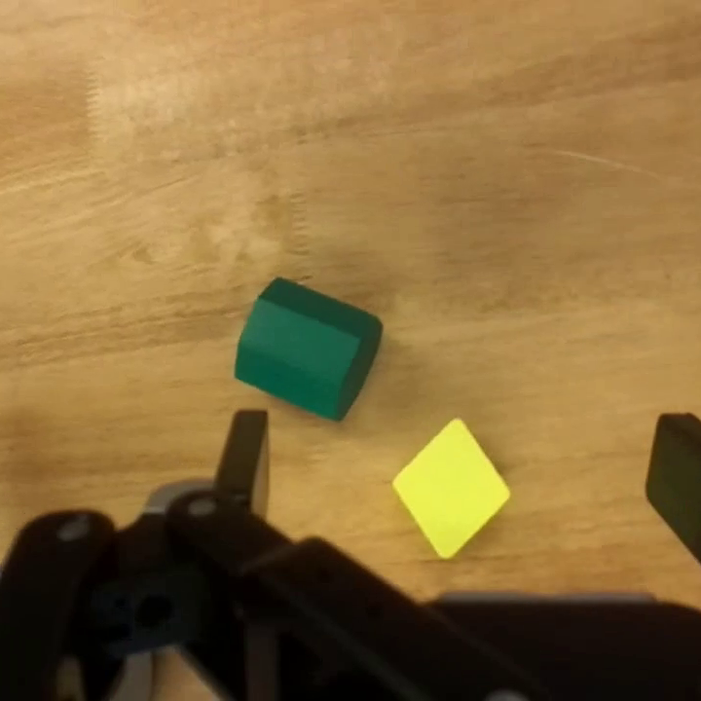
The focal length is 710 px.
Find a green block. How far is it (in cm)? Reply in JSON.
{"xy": [310, 348], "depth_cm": 22.3}
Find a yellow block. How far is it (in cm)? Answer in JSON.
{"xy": [451, 489], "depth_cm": 21.3}
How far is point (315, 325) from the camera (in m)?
0.224
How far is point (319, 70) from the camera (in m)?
0.275
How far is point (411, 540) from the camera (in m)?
0.247
